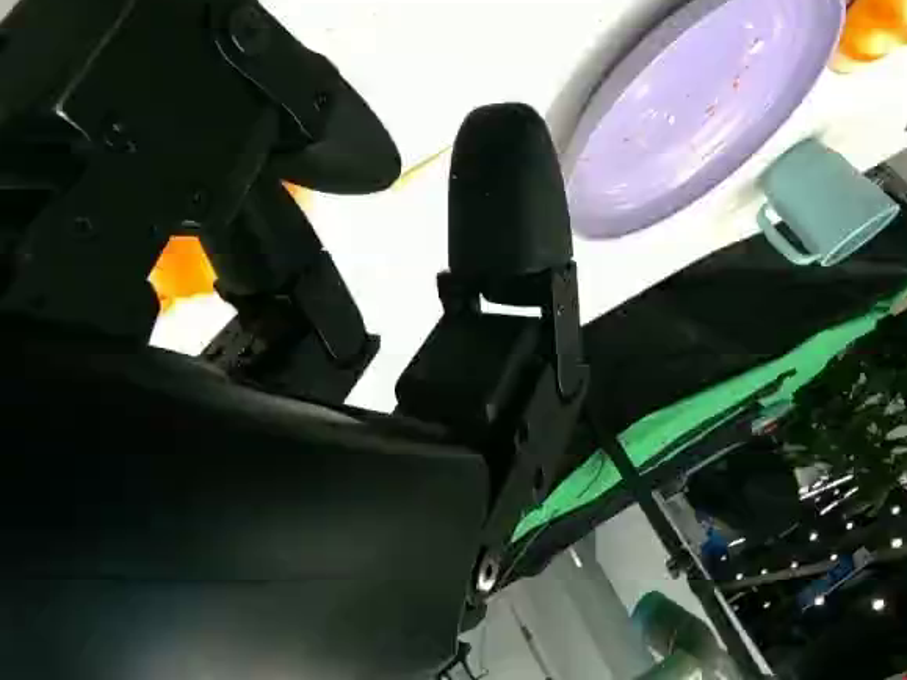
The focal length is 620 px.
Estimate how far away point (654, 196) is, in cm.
43.4
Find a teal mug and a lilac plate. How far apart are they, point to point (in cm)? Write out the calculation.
Teal mug: at (831, 206), depth ≈ 51.3 cm
Lilac plate: at (722, 72), depth ≈ 37.0 cm
Gap in the image plane ≈ 15.4 cm
Depth gap = 51.3 − 37.0 = 14.3 cm
Distance = √(gap in the image plane² + depth gap²) = √(15.4² + 14.3²) = 21.0 cm
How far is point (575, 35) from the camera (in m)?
0.279
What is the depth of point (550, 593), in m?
1.752
